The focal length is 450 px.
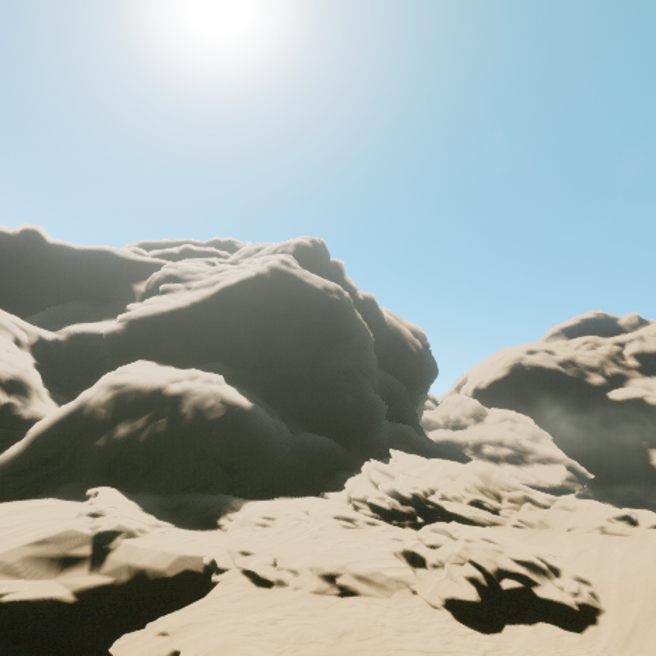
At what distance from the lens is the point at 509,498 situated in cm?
1940

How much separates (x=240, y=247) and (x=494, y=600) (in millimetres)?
60416

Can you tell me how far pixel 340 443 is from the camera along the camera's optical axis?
34466mm

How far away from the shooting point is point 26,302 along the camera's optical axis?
159ft

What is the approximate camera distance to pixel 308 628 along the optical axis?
9451mm

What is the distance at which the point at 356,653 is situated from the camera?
832cm

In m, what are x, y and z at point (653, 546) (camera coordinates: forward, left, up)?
(12.87, -10.21, -6.86)

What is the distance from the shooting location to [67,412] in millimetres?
24888

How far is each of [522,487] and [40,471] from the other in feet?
75.3

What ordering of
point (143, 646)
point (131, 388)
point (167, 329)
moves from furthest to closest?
point (167, 329), point (131, 388), point (143, 646)

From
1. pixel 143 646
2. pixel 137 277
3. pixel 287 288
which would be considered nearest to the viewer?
pixel 143 646

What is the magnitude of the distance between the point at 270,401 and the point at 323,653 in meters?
27.9

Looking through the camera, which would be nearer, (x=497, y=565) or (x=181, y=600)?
(x=497, y=565)

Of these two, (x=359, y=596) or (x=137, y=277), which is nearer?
(x=359, y=596)

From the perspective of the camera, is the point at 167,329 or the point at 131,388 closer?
the point at 131,388

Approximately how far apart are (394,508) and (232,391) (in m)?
13.4

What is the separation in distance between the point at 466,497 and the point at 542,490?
63.3 m

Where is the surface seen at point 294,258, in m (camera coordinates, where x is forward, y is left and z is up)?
(52.32, 3.52, 7.70)

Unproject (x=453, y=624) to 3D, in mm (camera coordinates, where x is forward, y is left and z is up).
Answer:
(10793, -3180, -7447)

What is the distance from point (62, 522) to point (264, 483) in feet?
39.8

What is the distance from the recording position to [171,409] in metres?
25.2

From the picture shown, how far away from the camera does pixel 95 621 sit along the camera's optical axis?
571 inches

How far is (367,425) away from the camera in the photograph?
124ft
